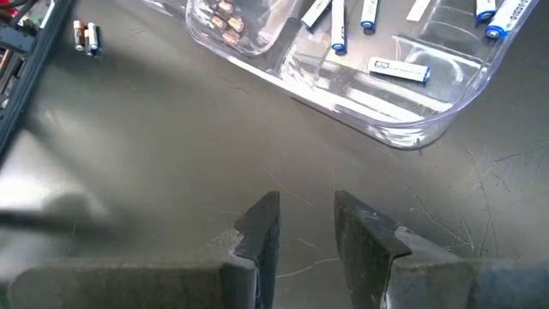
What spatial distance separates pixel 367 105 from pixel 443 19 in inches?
3.19

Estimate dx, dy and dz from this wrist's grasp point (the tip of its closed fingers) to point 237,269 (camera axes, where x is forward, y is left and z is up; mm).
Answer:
(-68, 17, 2)

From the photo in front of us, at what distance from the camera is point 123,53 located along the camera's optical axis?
0.39 meters

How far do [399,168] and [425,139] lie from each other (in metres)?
0.03

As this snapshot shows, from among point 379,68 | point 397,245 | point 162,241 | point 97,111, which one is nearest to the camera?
point 397,245

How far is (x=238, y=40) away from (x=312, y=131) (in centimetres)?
13.0

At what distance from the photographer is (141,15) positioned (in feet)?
1.27

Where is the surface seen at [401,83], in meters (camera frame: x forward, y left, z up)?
(0.210, -0.092, 0.055)

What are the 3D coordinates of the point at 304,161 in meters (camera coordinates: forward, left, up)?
(0.240, -0.021, -0.004)

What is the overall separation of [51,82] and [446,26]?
1.901 feet

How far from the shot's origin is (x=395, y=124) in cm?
20.9

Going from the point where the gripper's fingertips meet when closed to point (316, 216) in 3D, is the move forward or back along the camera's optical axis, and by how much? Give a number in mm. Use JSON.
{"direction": "forward", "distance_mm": 118}

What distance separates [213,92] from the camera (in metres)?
0.30

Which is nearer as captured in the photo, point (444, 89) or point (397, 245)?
point (397, 245)

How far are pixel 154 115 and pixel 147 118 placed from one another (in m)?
0.01

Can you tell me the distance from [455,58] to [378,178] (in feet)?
0.33

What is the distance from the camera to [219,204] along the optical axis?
273mm

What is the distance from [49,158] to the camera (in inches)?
17.19

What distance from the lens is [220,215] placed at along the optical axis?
0.889 feet

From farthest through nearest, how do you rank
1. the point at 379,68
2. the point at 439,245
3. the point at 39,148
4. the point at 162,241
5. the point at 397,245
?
1. the point at 39,148
2. the point at 162,241
3. the point at 379,68
4. the point at 439,245
5. the point at 397,245

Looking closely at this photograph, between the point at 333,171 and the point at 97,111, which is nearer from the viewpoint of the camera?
the point at 333,171

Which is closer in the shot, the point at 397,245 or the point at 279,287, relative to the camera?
the point at 397,245

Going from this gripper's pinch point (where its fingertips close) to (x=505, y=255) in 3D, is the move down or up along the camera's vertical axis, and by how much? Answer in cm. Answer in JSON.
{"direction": "down", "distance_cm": 4.2}

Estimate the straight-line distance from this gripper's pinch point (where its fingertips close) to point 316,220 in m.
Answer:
0.12

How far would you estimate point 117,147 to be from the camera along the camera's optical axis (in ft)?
1.19

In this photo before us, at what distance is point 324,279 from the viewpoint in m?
0.22

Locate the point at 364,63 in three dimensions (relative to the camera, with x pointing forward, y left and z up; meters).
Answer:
(0.226, -0.069, 0.075)
